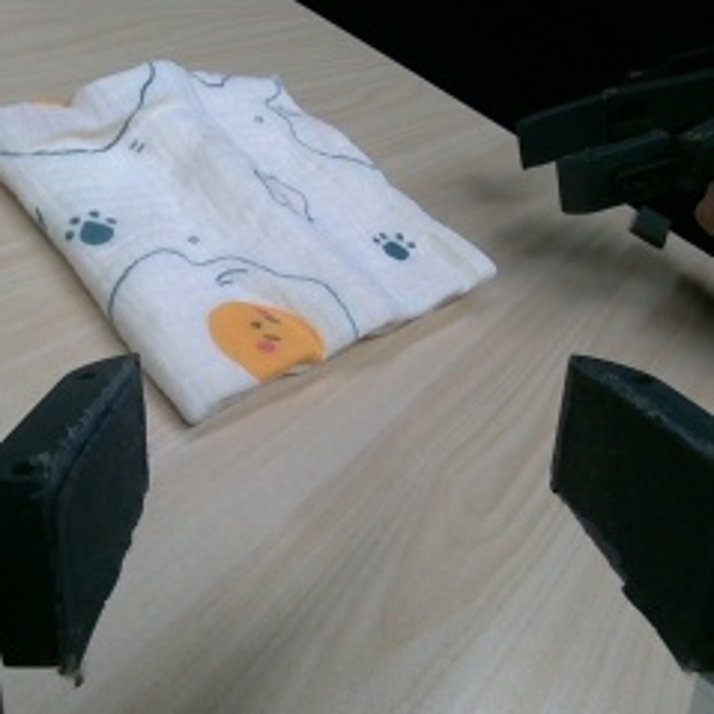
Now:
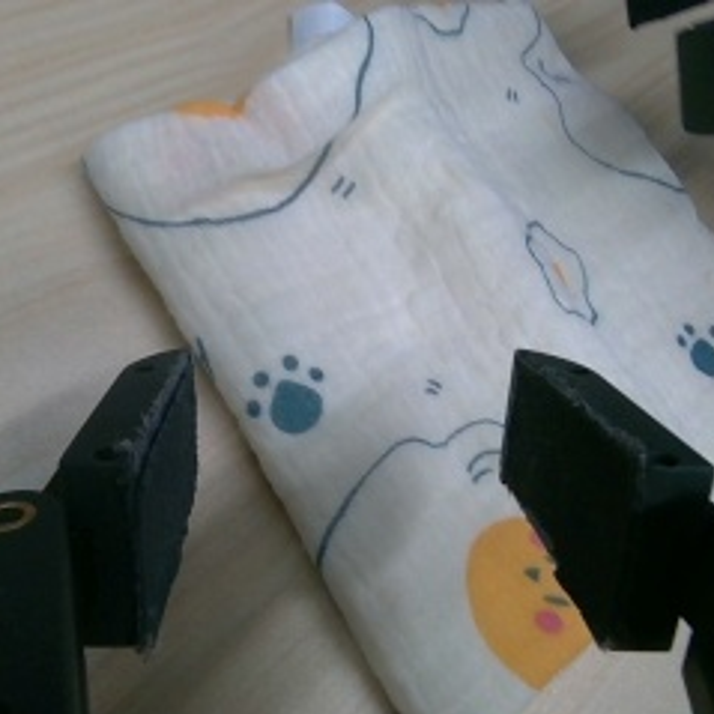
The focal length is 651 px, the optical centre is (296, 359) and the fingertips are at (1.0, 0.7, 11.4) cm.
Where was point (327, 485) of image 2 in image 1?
[113, 265]
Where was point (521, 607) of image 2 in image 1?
[247, 338]
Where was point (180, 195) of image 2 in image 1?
[28, 140]
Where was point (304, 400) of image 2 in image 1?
[103, 231]
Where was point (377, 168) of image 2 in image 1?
[158, 135]
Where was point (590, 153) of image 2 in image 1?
[312, 148]
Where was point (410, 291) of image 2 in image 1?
[180, 196]
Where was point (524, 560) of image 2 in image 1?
[250, 318]
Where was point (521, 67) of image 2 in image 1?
[265, 106]
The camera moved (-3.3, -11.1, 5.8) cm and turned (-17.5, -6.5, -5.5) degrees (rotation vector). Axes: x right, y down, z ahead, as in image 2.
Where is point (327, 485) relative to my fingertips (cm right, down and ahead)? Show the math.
Match in image 1: (113, 265)
Lens distortion: small
Without the rotation = (113, 265) rotated by (17.5, 6.5, 5.5) degrees = (197, 35)
Shift in y = 35 - 485 = -450 px
Pixels from centre = 35 - 359 = -324 px
Depth = (focal length × move down - pixels from centre × move ahead) / shift = (651 × (-11.1) - (-324) × 5.8) / (-450) = (-7226.1 - (-1879.2)) / (-450) = -5346.9 / (-450) = 11.9 cm
Right of the camera = (x - centre x) × depth / focal length = (327 - 296) × 11.9 / 651 = 0.6 cm
Down from the camera = (y - centre y) × depth / focal length = (485 - 359) × 11.9 / 651 = 2.3 cm
Offset = (right, down, depth) - fingertips = (0.6, 2.3, 11.9) - (1.0, 0.7, 11.4) = (-0.4, 1.6, 0.5) cm
Between the fingers? maybe
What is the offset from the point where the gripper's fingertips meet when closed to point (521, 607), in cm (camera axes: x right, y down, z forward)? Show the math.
Match in image 1: (247, 338)
Lens distortion: small
Without the rotation = (247, 338) rotated by (17.5, 6.5, 5.5) degrees = (333, 129)
Shift in y = 129 - 607 = -478 px
Pixels from centre = 129 - 359 = -230 px
Depth = (focal length × move down - pixels from centre × move ahead) / shift = (651 × (-11.1) - (-230) × 5.8) / (-478) = (-7226.1 - (-1334)) / (-478) = -5892.1 / (-478) = 12.3 cm
Right of the camera = (x - centre x) × depth / focal length = (521 - 296) × 12.3 / 651 = 4.3 cm
Down from the camera = (y - centre y) × depth / focal length = (607 - 359) × 12.3 / 651 = 4.7 cm
Offset = (right, down, depth) - fingertips = (4.3, 4.7, 12.3) - (1.0, 0.7, 11.4) = (3.3, 4.0, 0.9) cm
Between the fingers? no
